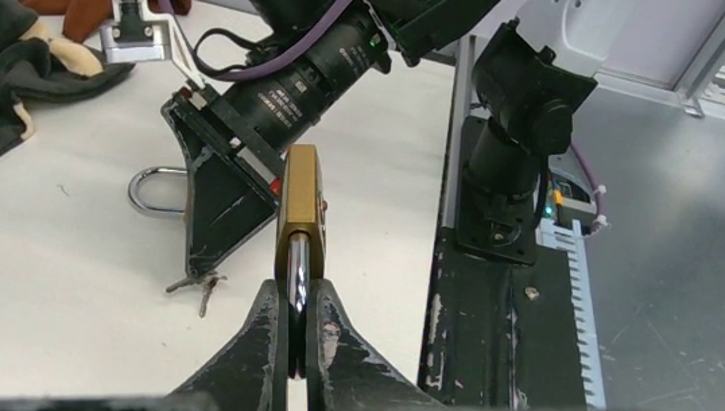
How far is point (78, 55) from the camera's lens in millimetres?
560

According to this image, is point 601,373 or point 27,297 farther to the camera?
point 601,373

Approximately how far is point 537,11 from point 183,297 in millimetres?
340

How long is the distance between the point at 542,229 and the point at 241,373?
0.491m

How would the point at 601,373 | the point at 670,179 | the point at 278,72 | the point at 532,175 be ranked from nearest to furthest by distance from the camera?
the point at 278,72 → the point at 601,373 → the point at 532,175 → the point at 670,179

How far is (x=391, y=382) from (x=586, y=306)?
1.448ft

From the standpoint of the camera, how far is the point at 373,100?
2.110 ft

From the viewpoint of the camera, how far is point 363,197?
0.526 m

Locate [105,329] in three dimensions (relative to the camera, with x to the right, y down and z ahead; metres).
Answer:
(-0.173, 0.084, 0.376)

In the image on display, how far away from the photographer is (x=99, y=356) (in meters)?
0.361

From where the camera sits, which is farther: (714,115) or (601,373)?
(714,115)

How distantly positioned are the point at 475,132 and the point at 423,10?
273 millimetres

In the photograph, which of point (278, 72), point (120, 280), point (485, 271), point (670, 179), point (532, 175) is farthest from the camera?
point (670, 179)

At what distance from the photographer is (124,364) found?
361 millimetres

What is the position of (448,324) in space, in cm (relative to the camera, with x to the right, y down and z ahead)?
(6.3, 8.9, 44.3)

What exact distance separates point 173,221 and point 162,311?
3.45 inches

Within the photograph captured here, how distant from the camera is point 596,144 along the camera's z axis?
2.191 feet

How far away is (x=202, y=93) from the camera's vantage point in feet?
1.109

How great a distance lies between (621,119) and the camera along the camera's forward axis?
0.719 metres

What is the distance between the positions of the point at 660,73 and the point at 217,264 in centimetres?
66.0

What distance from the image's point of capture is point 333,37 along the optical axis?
0.366 meters

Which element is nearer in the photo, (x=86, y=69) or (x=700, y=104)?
(x=86, y=69)

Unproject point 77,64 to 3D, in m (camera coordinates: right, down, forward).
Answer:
(-0.283, -0.141, 0.555)
